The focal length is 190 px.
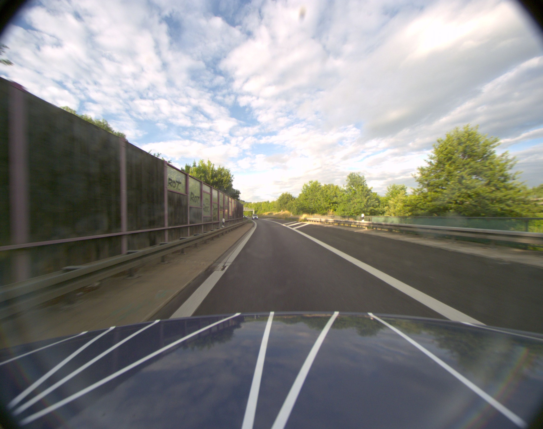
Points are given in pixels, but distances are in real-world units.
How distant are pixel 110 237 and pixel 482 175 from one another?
17.5 metres

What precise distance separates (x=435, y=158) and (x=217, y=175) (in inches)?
890

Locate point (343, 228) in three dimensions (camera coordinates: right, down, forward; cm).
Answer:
(573, 99, 1551)

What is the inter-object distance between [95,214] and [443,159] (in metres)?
16.3

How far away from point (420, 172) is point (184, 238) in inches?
611

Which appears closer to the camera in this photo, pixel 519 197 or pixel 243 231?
pixel 519 197

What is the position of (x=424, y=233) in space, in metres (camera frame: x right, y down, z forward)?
(7.74, 0.88, 9.71)

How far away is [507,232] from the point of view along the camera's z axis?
550 centimetres

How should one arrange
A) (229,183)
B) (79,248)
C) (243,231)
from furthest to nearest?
1. (229,183)
2. (243,231)
3. (79,248)

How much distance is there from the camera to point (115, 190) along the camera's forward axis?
4.60 m

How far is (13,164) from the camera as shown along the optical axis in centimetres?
279

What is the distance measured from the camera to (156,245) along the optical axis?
6.28 m

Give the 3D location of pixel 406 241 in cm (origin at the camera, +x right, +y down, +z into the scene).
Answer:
(601, 112, 858)

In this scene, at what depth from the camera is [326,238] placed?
1051cm

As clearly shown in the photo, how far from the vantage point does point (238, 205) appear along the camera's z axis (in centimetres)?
2511

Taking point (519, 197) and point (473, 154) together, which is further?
point (473, 154)

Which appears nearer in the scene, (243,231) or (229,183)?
(243,231)

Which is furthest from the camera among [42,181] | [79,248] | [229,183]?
[229,183]

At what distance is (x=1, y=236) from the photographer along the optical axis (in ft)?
8.65

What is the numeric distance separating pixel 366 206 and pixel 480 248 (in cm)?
2549

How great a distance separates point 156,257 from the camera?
4961mm

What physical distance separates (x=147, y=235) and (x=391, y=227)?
11646 mm

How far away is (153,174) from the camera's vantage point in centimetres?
615
